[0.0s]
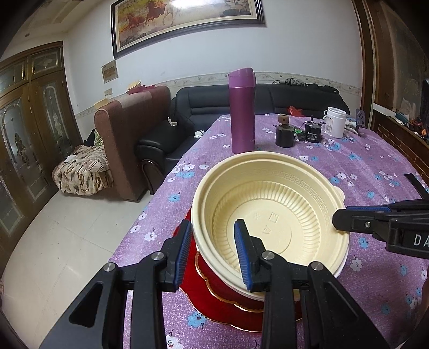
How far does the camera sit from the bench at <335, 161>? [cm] 37 cm.
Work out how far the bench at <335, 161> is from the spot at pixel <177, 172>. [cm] 43 cm.
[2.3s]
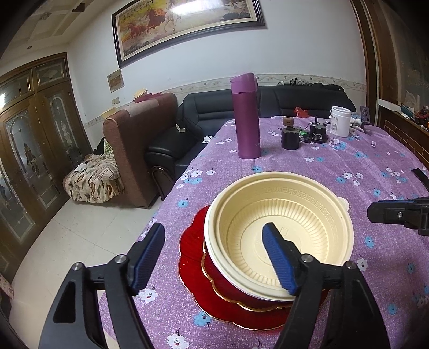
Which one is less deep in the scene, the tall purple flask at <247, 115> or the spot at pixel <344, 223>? The spot at pixel <344, 223>.
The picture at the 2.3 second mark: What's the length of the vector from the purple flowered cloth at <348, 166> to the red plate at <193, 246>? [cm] 43 cm.
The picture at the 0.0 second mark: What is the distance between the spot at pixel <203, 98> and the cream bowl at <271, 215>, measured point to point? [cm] 160 cm.
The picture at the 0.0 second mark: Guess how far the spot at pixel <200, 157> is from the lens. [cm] 42 cm.
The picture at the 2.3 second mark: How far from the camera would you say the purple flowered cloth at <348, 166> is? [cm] 34 cm.
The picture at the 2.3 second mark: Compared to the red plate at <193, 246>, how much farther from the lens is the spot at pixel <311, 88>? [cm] 104 cm.
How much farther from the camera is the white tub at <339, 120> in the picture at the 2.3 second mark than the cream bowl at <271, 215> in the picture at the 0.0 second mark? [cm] 29 cm.
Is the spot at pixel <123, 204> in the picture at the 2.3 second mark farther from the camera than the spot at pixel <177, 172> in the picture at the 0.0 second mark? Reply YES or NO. YES.
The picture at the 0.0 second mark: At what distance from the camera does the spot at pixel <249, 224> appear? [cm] 17 cm.
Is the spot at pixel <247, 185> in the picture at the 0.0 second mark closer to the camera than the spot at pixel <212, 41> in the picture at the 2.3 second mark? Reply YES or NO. YES.
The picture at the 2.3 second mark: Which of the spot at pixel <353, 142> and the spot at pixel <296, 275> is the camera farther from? The spot at pixel <353, 142>.
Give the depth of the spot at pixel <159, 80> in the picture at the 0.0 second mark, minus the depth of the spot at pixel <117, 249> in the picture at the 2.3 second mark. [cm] 54 cm.
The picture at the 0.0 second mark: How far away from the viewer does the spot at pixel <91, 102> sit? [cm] 196 cm.
